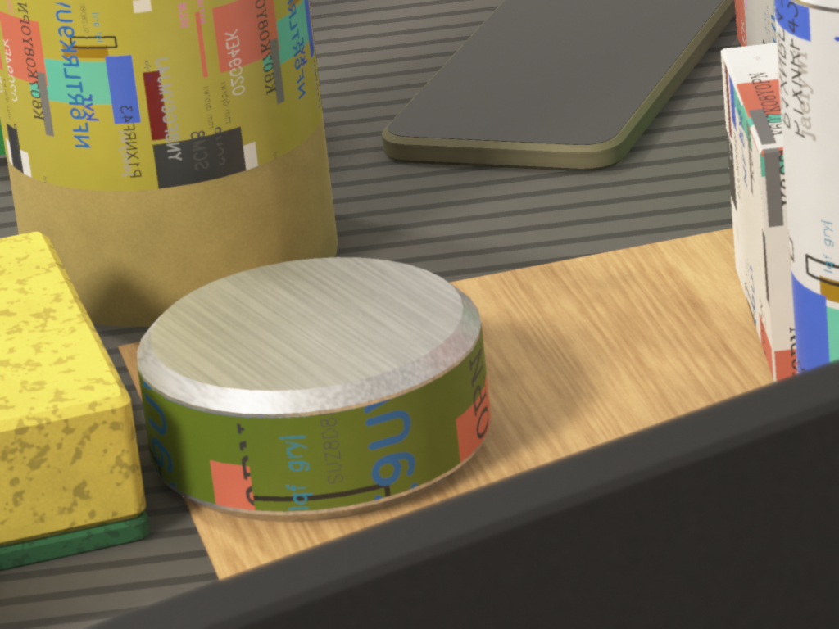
1. Tell me if point (717, 85) is beyond 60 cm from the camera. Answer yes or no.
Yes.
2. Is the can at pixel (315, 389) more than 200 cm from where the picture was taken? Answer yes or no.
No.
3. Is point (617, 620) farther from the camera than point (111, 323)? Answer yes or no.
No.
4. What depth would a depth sensor at the camera report for point (205, 223)?
100.0 cm.
5. Depth estimate for point (199, 106), please.
98.7 cm.
